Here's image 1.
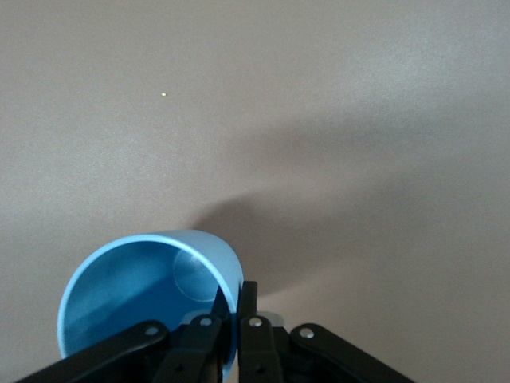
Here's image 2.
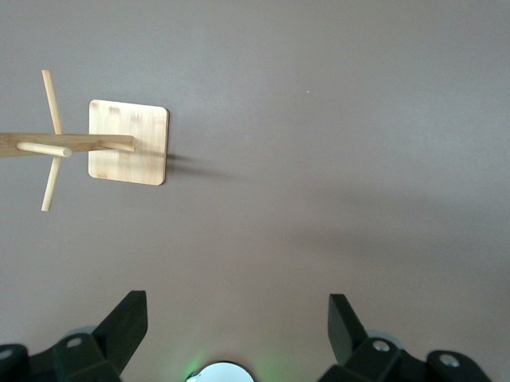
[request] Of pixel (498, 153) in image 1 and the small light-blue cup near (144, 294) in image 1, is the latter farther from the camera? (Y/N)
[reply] N.
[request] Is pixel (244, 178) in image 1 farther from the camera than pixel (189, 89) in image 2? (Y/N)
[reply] N.
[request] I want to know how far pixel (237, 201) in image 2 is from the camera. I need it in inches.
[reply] 25.8 inches.
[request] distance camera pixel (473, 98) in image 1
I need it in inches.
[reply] 9.0 inches.
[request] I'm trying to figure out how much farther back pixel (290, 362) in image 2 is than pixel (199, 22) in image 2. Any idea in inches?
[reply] 5.0 inches.
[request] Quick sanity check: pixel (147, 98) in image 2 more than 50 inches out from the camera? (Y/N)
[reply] N.
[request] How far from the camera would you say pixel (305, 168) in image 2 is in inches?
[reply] 25.1 inches.
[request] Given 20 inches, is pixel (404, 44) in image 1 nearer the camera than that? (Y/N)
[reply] Y.
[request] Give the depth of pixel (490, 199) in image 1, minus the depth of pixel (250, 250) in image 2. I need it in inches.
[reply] -17.2 inches.
